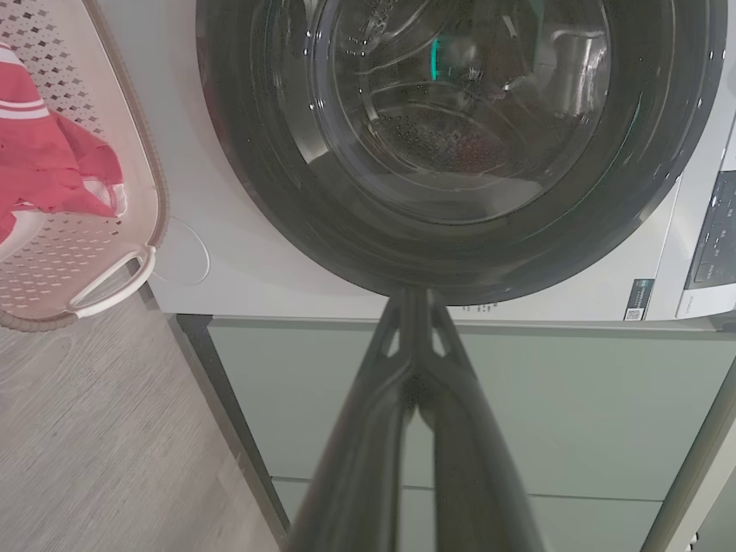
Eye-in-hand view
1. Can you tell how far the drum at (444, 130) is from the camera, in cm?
It's about 50.8 cm away.
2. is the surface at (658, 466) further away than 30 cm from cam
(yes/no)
yes
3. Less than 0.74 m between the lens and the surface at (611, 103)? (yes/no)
yes
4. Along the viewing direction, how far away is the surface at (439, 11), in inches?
About 17.7 in.
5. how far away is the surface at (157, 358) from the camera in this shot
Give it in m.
Roughly 0.767 m.
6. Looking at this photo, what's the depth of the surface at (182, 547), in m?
0.817 m or so.
